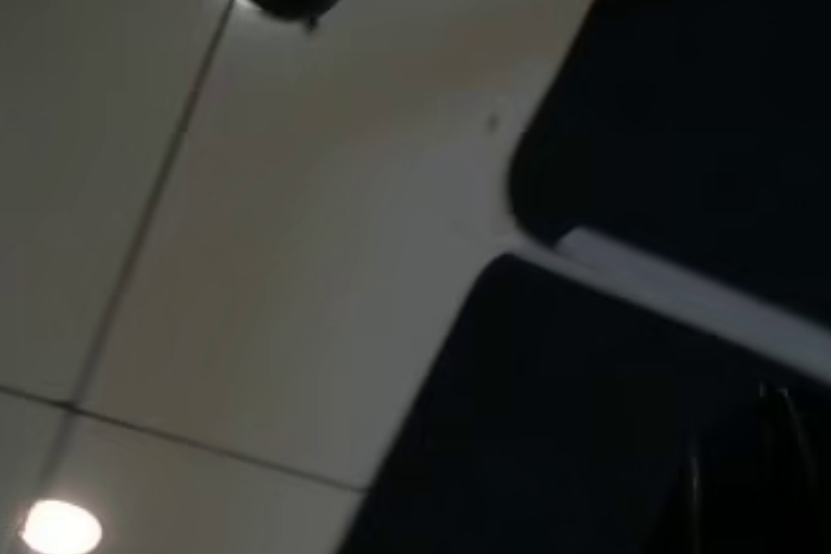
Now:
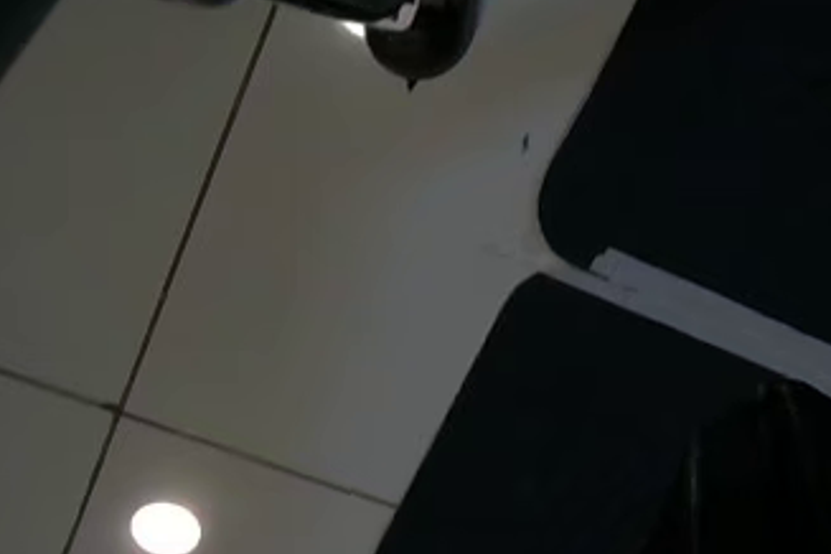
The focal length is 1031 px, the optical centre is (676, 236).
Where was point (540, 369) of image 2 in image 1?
[508, 348]
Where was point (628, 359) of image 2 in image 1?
[596, 335]
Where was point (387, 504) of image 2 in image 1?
[352, 489]
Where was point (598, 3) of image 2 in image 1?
out of view
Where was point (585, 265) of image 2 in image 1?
[552, 244]
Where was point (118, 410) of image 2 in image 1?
[70, 407]
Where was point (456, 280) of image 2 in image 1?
[423, 263]
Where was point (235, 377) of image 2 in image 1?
[194, 368]
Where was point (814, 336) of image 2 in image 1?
[775, 306]
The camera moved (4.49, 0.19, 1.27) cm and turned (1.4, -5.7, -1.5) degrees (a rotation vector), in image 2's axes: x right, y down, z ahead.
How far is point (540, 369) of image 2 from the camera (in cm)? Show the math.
Same point in image 1: (508, 348)
Lens distortion: small
With the camera's turn undone = (508, 348) rotated by (-1.4, 5.7, 1.5) degrees = (608, 369)
Parallax in x = 608 - 540 = 68 px
Pixels from centre = 608 - 676 = -68 px
Depth = (focal length * move right - pixels from centre * move ahead) / parallax = (1031 * 4.49 - (-68) * 1.27) / 68 = (4629.19 - (-86.36)) / 68 = 4715.55 / 68 = 69.3 cm
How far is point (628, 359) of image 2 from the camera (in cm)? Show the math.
Same point in image 1: (596, 335)
Lens distortion: small
With the camera's turn undone = (596, 335) rotated by (-1.4, 5.7, 1.5) degrees = (696, 359)
Parallax in x = 696 - 628 = 68 px
Pixels from centre = 696 - 676 = 20 px
Depth = (focal length * move right - pixels from centre * move ahead) / parallax = (1031 * 4.49 - 20 * 1.27) / 68 = (4629.19 - 25.4) / 68 = 4603.79 / 68 = 67.7 cm
